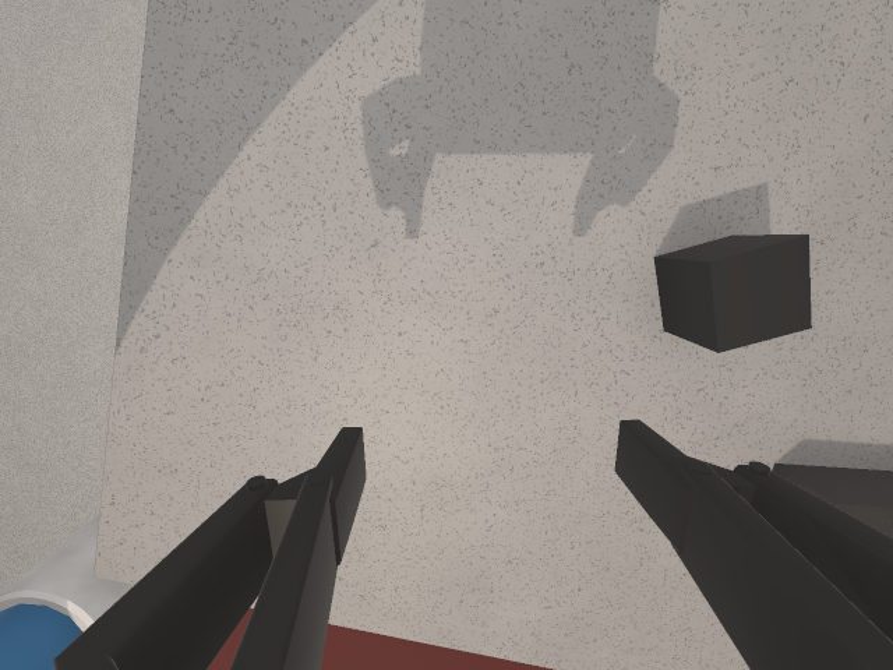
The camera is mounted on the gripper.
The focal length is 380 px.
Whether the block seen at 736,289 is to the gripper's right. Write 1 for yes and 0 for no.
1

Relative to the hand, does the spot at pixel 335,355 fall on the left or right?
Left, I think.

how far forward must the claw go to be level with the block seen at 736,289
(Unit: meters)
0.085 meters or so.

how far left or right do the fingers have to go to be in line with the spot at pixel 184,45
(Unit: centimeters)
Roughly 16.2 centimeters left for the spot at pixel 184,45.

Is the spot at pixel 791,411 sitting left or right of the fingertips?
Going by the photo, right.

